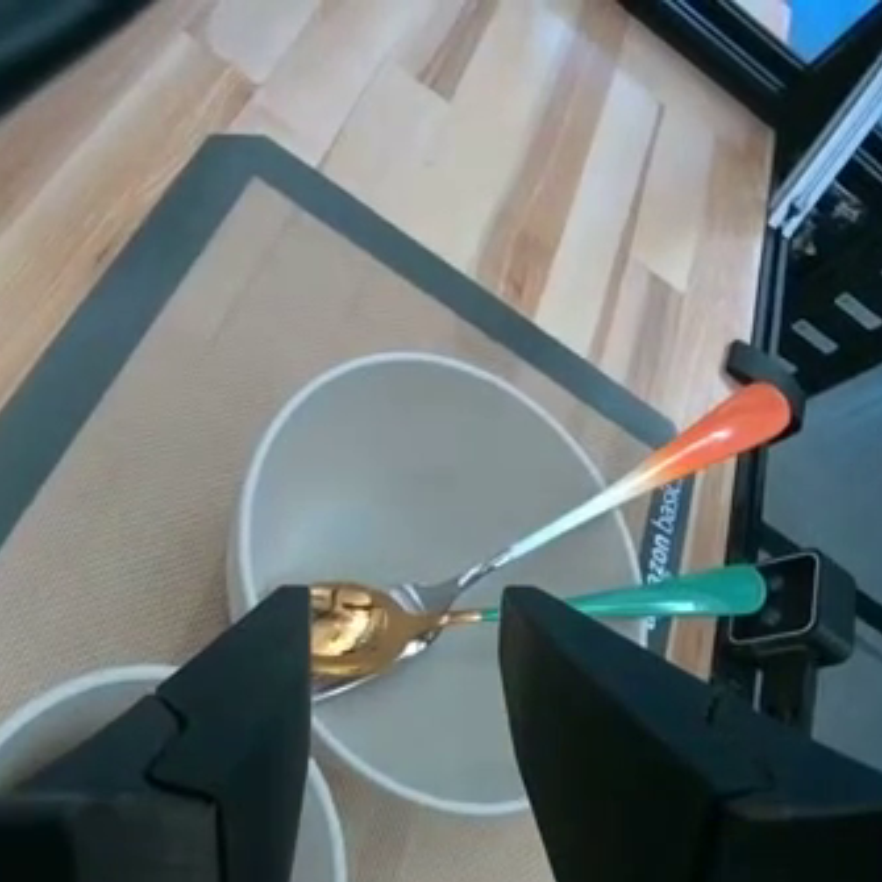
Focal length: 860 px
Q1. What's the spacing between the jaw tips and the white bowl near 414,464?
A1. approx. 22.8 cm

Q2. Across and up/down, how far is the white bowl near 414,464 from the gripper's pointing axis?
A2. 2.0 cm right / 5.2 cm down

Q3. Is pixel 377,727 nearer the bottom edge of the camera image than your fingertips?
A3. yes

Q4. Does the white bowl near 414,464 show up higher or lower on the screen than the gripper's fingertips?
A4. higher

